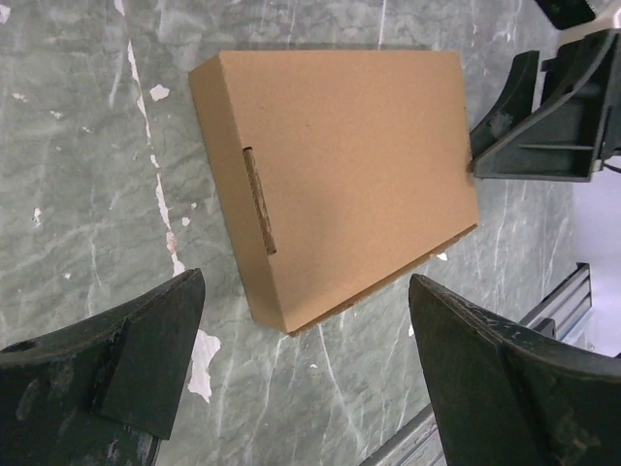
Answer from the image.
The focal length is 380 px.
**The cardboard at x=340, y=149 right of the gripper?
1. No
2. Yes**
2

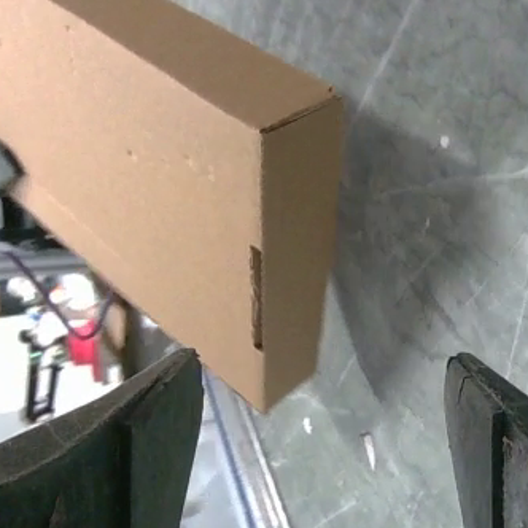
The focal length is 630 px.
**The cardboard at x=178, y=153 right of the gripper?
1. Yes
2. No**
2

